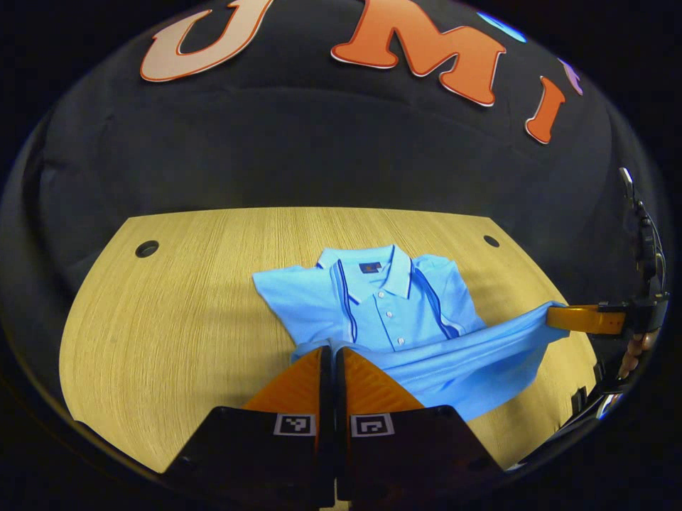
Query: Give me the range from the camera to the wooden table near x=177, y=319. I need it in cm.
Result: 24.9
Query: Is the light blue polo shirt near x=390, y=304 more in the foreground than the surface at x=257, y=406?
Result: no
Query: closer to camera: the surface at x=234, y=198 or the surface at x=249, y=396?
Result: surface at x=249, y=396
